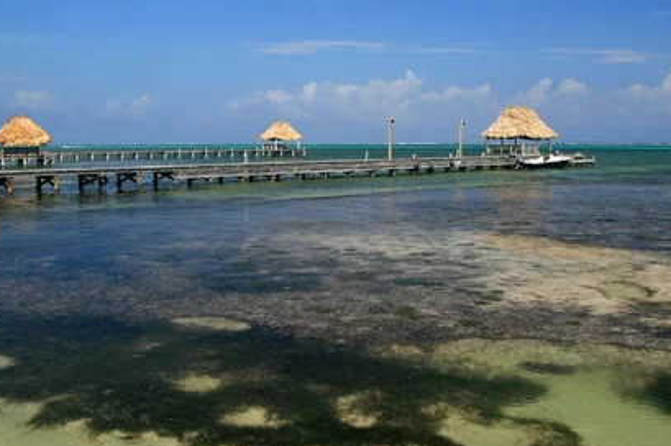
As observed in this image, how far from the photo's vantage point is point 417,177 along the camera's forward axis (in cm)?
4752

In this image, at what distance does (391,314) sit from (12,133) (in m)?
50.1

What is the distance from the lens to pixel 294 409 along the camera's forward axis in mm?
6426

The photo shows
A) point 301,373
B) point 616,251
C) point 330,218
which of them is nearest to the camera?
point 301,373

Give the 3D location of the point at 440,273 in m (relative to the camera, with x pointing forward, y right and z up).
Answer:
(12.98, 2.16, -1.02)

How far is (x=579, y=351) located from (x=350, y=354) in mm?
2921

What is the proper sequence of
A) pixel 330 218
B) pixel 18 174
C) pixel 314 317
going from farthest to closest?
1. pixel 18 174
2. pixel 330 218
3. pixel 314 317

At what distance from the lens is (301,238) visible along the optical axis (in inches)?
700

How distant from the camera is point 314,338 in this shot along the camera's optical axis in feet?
28.6

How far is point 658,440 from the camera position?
577 centimetres

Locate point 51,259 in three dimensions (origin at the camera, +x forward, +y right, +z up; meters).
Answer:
(14.67, -6.59, -0.85)

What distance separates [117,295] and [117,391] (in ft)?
15.0

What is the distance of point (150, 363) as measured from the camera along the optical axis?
25.4 feet

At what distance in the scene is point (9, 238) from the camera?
17.9m

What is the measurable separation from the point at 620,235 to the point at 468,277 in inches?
311

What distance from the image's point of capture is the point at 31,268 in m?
13.7

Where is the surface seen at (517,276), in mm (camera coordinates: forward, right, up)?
(12584, 3630, -1053)

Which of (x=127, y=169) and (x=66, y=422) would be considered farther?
(x=127, y=169)

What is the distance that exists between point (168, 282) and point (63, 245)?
607 centimetres

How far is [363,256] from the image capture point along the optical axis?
1490cm

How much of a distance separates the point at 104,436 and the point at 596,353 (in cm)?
582

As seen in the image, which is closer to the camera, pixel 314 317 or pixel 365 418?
pixel 365 418
